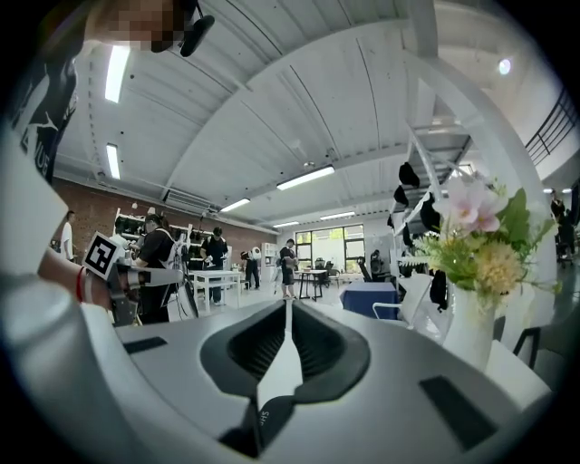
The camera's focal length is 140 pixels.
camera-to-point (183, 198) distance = 3.34 metres
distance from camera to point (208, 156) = 2.25 metres
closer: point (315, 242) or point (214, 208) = point (214, 208)
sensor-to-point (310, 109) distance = 1.48 metres
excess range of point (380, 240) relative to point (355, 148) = 2.57 metres
